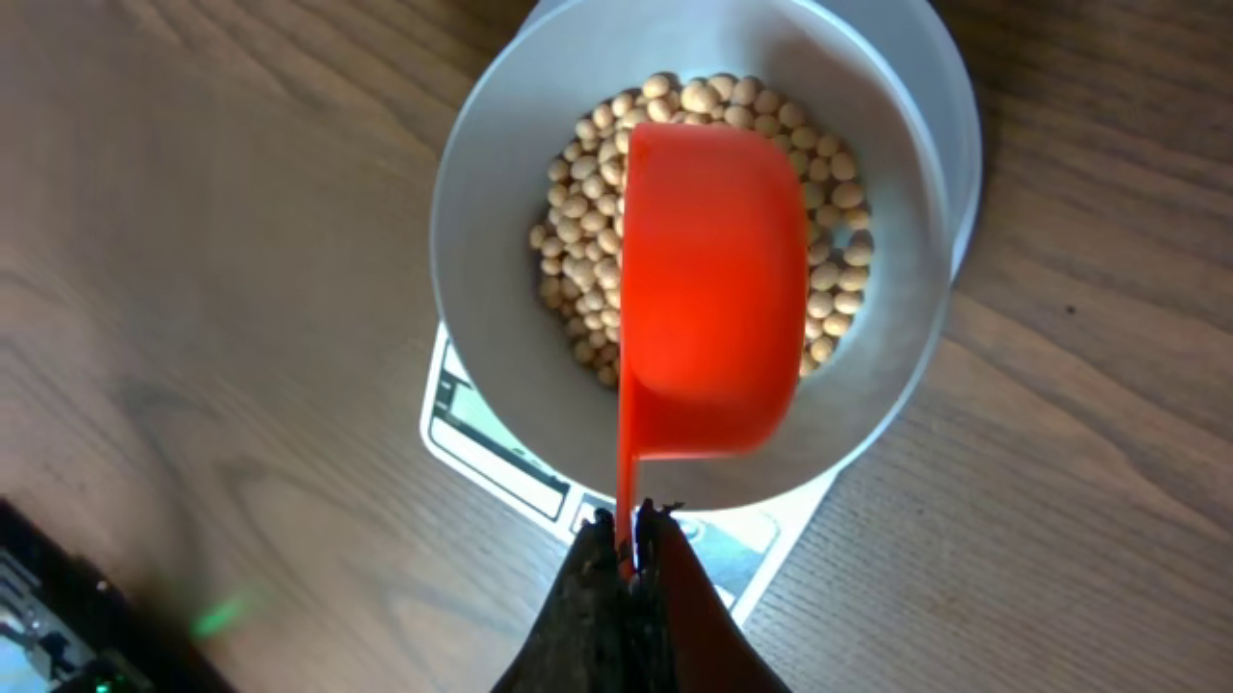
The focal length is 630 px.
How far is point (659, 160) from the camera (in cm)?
10.5
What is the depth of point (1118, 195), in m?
0.17
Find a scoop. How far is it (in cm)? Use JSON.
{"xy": [713, 289], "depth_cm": 9.9}
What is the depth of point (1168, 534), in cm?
18.1
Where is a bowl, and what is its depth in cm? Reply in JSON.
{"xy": [463, 230], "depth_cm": 16.5}
